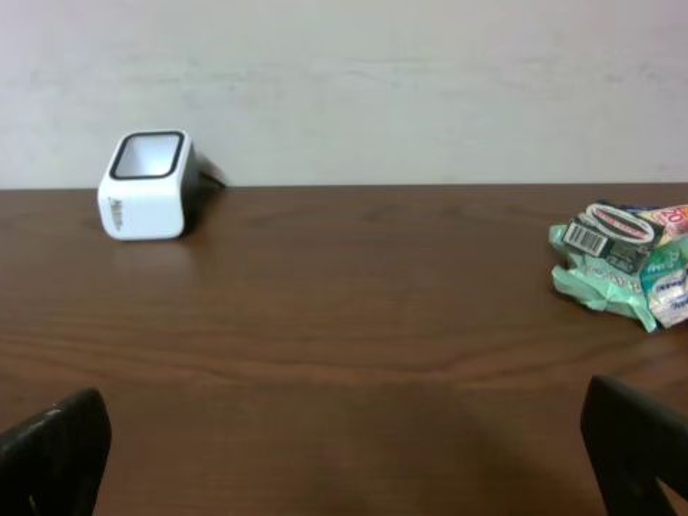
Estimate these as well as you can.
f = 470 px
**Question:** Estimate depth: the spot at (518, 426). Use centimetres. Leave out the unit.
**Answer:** 29.3

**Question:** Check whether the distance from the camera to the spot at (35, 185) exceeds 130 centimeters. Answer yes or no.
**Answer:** No.

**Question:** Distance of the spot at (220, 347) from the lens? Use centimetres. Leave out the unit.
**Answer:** 35.8

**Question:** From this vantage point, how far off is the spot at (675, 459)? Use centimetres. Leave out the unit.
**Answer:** 7.2

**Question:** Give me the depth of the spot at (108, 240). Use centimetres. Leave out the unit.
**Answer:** 50.6

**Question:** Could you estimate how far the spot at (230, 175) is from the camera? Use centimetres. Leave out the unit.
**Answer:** 61.5

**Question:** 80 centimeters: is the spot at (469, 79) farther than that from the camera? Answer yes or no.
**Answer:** No.

